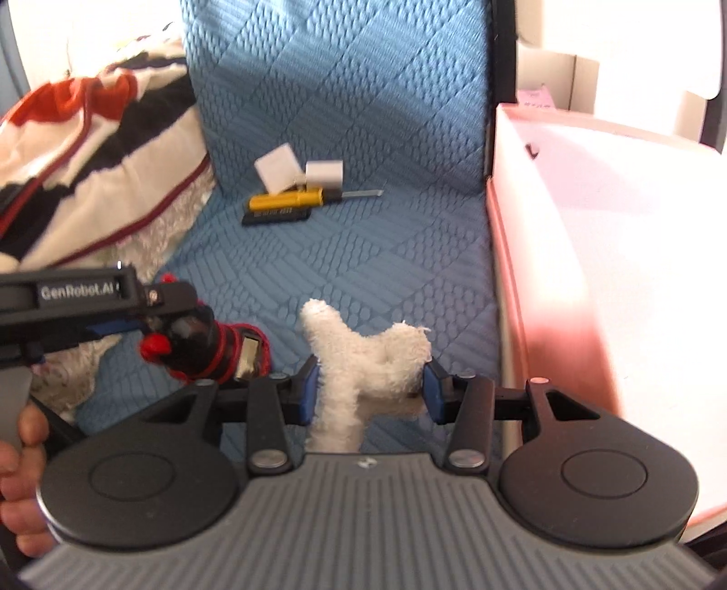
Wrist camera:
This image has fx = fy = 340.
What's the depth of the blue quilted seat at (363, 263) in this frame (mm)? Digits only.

314

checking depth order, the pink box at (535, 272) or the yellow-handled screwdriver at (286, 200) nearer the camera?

pink box

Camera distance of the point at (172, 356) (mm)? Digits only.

178

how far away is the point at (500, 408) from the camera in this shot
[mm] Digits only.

87

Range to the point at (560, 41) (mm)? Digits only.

227

